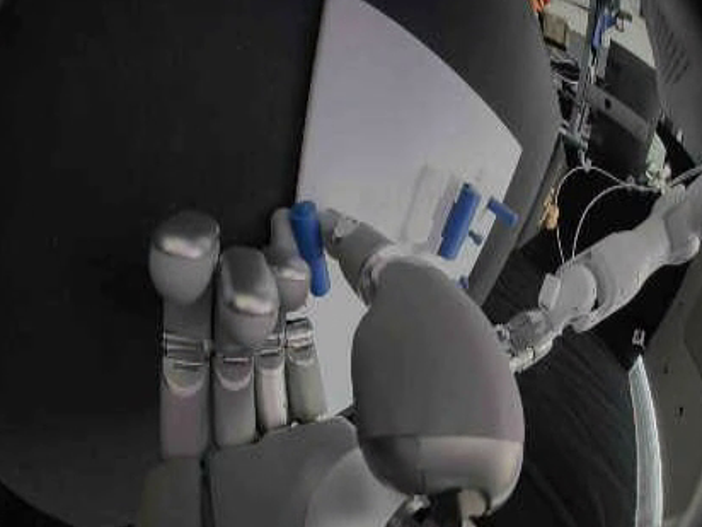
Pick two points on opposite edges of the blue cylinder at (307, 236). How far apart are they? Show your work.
Physical size ≈ 5.4 cm
Edges: (300, 202), (321, 295)
Apparent size = sqrt((321 - 300)^2 + (295 - 202)^2) = 95 px
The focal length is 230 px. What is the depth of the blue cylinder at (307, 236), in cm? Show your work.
Distance = focal length * physical size / apparent size = 230 * 5.4 / 95 = 13.1 cm
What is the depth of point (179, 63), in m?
0.063
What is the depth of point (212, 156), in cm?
9.2
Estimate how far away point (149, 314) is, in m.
0.112
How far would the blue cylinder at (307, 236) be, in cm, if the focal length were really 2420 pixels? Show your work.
Distance = focal length * physical size / apparent size = 2420 * 5.4 / 95 = 137.6 cm
